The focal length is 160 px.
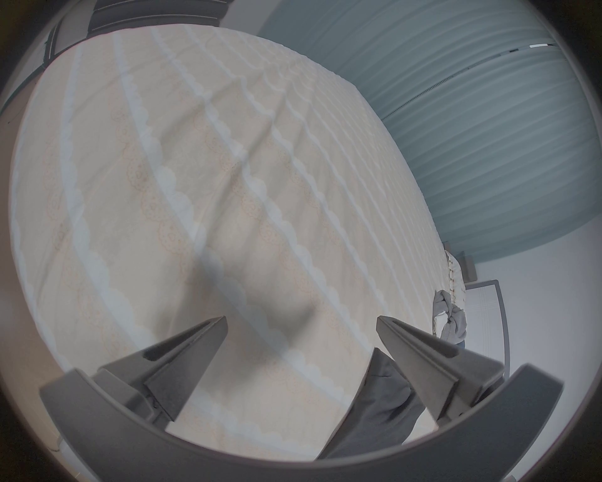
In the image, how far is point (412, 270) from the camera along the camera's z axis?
0.37m

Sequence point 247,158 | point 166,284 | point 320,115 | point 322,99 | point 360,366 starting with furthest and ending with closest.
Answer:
1. point 322,99
2. point 320,115
3. point 360,366
4. point 247,158
5. point 166,284

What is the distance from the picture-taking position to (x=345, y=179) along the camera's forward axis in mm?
263

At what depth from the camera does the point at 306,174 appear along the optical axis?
0.20 metres

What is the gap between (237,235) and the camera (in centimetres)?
12.8

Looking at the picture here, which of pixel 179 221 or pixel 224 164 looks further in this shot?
pixel 224 164

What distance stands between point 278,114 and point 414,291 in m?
0.47

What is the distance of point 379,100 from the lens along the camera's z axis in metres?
0.94

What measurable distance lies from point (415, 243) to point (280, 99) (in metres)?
0.53

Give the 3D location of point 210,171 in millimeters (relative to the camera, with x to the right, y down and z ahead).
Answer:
(-79, -62, 125)

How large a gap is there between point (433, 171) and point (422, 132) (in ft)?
1.08

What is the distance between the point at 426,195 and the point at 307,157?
150.3 centimetres

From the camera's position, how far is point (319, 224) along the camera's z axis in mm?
192

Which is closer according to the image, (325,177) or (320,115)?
(325,177)

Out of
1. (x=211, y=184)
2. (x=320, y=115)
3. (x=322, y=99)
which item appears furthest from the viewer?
(x=322, y=99)

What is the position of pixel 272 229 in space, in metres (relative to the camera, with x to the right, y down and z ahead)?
(-0.026, -0.011, 0.150)

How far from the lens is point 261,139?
0.17 metres

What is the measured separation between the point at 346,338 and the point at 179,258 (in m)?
0.19

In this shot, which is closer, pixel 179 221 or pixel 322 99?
pixel 179 221

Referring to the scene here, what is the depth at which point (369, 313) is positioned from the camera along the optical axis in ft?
0.69

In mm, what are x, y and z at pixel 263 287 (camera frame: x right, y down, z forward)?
(-31, 38, 130)

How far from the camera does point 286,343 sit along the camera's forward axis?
0.420 ft

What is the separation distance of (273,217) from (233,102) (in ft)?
0.53
